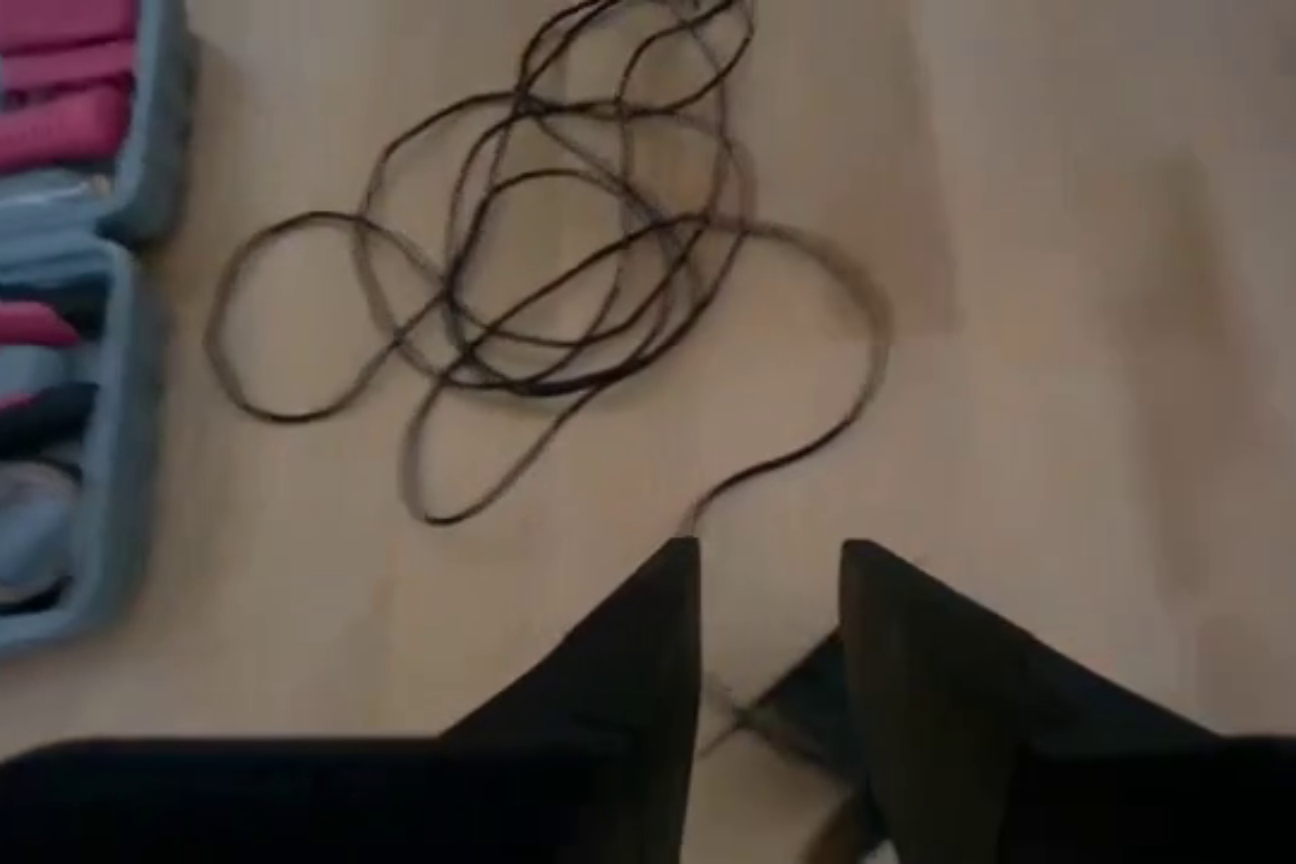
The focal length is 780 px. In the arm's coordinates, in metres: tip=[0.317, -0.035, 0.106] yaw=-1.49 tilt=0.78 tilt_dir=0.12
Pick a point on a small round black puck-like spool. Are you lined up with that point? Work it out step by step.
Small round black puck-like spool: at (3, 553)
Going straight down, the gripper lands at: (753, 681)
Offset right in the picture: about -0.207 m
Offset up in the picture: about 0.033 m
Picture right, in the arm's axes = (cos(yaw), sin(yaw)) = (cos(-1.49), sin(-1.49)) = (0.081, -0.997)
Picture up, in the arm's axes = (-sin(yaw), cos(yaw)) = (0.997, 0.081)
Move = offset right * picture right + offset up * picture up = -0.207 * (0.081, -0.997) + 0.033 * (0.997, 0.081) = (0.016, 0.209) m
New position = tip + move = (0.317, -0.035) + (0.016, 0.209) = (0.333, 0.174) m
Distance to move = sqrt(0.016^2 + 0.209^2) = 0.210 m
Lined up (within 0.02 m)? 0.210 >= 0.02, so no
